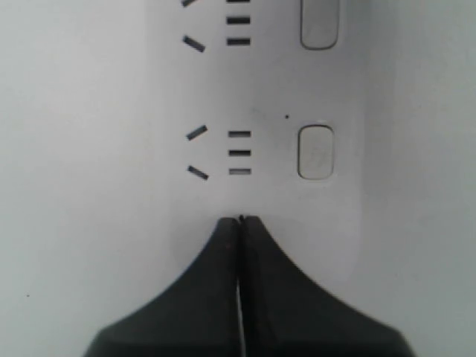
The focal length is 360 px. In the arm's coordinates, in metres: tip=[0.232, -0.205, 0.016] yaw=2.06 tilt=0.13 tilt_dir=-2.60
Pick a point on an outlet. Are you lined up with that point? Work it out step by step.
Outlet: pixel (224, 152)
Spot straight below the gripper: (240, 219)
Error right in the picture ≈ -0.006 m
Error up in the picture ≈ 0.033 m
Picture right, in the arm's axes = (cos(yaw), sin(yaw)) = (cos(2.06), sin(2.06)) = (-0.470, 0.883)
Picture up, in the arm's axes = (-sin(yaw), cos(yaw)) = (-0.883, -0.470)
Move = error right · picture right + error up · picture up = -0.006 · (-0.470, 0.883) + 0.033 · (-0.883, -0.470) = (-0.026, -0.021) m
Goal = tip + move = (0.232, -0.205) + (-0.026, -0.021) = (0.206, -0.226) m
Distance to move = √((-0.026)² + (-0.021)²) = 0.033 m
Lined up (within 0.02 m)? 0.033 ≥ 0.02, so no
